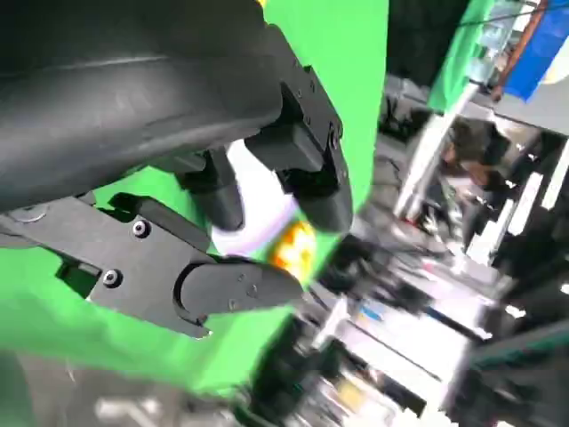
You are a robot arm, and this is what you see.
> Less than 0.7 feet from the camera: is that where the plate @ (x=258, y=222) is?
no
> In terms of distance to the camera, which is greater: the point at (x=430, y=305) or the orange bread roll @ (x=295, y=246)?
the point at (x=430, y=305)
> Distance of the point at (x=555, y=168) from the lens, in feet?
11.8 feet
> what's the real distance the orange bread roll @ (x=295, y=246) to the plate @ (x=258, y=222)
Use feet.
0.5 feet
> What's the depth of the point at (x=30, y=310) in this frame, in feet?
0.7 feet
> Compare the depth of the point at (x=405, y=151) and the point at (x=508, y=147); which is closer to the camera?
the point at (x=405, y=151)
> Range to the point at (x=458, y=173), in feet?
11.0 feet
